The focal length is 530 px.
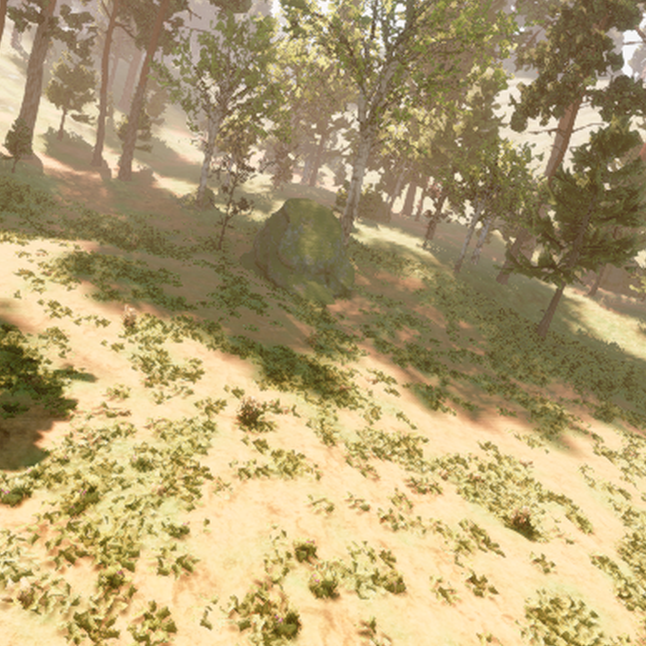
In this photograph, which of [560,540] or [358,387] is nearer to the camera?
[560,540]

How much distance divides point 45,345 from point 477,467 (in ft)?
50.3

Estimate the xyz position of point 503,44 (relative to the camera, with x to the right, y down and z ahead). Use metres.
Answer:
(13.44, -20.83, 37.71)

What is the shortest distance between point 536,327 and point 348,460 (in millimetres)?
24097

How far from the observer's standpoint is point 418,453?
63.2 feet

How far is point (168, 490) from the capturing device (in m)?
13.3

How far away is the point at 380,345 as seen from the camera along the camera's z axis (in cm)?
2823

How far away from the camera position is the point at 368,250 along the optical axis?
3902 centimetres

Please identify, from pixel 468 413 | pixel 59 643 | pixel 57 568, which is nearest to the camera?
pixel 59 643

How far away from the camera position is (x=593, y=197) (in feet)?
105

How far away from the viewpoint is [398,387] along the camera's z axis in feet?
78.6

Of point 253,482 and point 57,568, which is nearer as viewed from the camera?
point 57,568

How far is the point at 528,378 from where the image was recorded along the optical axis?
99.1 feet

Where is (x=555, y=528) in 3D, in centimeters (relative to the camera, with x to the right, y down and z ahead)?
(731, 635, 1773)

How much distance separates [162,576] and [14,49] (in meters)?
81.1

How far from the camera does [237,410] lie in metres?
17.5

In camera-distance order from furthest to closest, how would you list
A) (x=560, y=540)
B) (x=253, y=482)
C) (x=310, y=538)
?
1. (x=560, y=540)
2. (x=253, y=482)
3. (x=310, y=538)

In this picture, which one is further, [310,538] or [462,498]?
[462,498]

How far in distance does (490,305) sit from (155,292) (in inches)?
919

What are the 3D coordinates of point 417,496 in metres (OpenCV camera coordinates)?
(2.85, 5.17, 16.94)

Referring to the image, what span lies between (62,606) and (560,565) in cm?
1305

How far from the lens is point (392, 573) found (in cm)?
1332

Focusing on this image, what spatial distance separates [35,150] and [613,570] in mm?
45877
